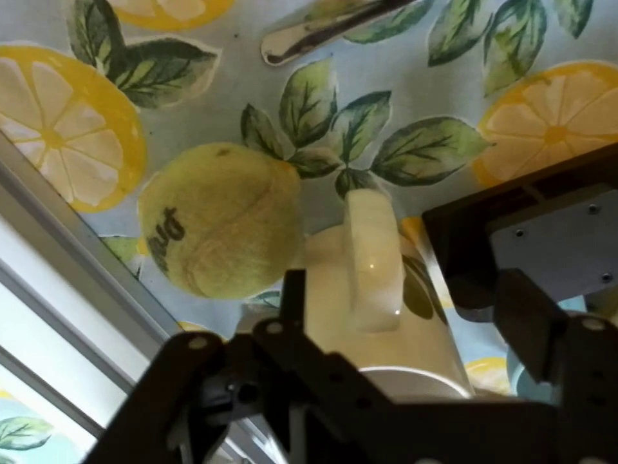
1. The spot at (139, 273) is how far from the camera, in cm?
It's 25.8cm away.
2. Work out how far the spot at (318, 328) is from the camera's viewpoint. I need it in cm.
It's about 18.2cm away.
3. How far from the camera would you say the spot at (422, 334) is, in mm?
Around 182mm.
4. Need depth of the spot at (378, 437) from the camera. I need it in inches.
Somewhere near 3.0in.
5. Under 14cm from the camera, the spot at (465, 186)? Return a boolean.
false
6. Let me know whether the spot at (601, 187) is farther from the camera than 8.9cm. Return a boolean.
true
